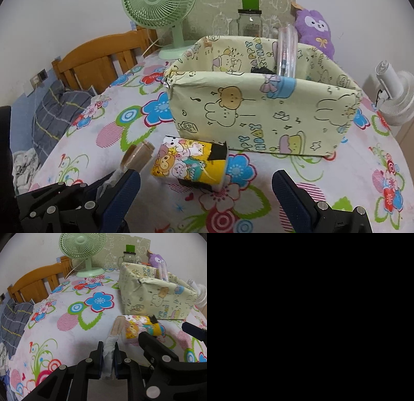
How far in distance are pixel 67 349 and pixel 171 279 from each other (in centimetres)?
36.6

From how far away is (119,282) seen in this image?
0.24 m

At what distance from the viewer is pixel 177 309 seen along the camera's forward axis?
0.15 m

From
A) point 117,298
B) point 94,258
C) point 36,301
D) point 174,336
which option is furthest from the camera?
point 36,301

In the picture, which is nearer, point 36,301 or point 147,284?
point 147,284

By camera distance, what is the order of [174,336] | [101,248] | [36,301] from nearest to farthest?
[174,336], [101,248], [36,301]

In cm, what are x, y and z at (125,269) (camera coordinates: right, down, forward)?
(4.6, -10.6, 16.2)

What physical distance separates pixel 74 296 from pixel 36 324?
15.3 cm

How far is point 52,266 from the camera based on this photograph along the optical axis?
478 millimetres

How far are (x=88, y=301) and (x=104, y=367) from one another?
195 millimetres

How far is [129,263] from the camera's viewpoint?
0.711 feet

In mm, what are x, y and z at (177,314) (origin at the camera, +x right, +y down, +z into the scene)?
(187, -10, 157)

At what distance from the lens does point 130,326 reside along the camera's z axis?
0.453ft

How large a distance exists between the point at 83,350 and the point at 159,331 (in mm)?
140

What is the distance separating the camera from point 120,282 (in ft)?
0.73

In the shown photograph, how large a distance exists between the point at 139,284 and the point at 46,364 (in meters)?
0.21

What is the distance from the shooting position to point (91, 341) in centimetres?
15.1

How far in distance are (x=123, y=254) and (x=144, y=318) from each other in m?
0.55

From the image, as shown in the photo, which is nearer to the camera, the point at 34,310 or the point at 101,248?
the point at 101,248

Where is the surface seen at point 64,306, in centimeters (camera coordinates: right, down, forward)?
(-11.6, -3.2, 23.3)

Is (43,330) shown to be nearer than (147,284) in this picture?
No

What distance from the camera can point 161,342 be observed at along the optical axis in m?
0.14

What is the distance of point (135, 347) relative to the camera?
0.449 ft
